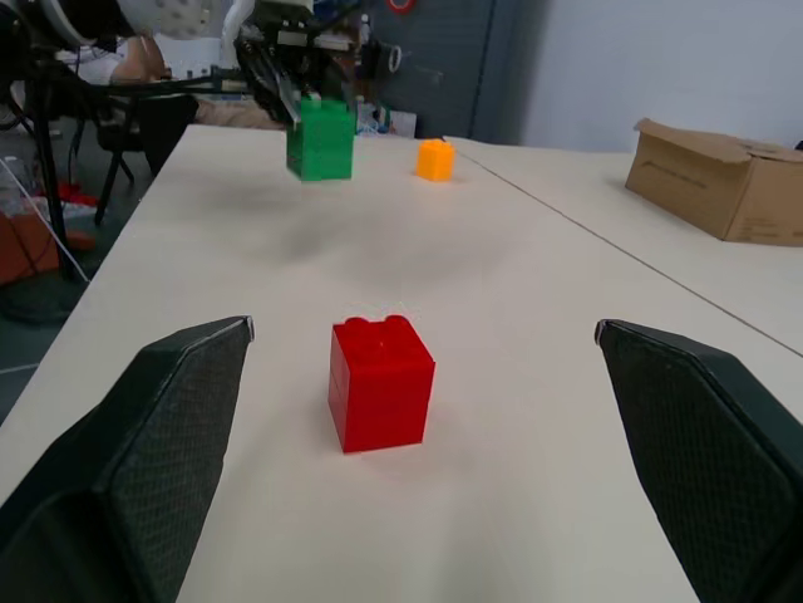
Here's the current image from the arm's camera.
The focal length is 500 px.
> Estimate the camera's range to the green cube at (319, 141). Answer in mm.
304 millimeters.
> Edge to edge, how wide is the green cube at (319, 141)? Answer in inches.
1.6 inches.
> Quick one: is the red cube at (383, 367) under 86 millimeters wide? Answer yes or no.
Yes.
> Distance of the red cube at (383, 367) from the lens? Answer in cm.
17.2 centimeters.
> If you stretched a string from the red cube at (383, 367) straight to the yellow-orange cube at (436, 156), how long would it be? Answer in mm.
428 millimeters.
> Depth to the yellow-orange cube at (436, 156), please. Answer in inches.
21.9 inches.
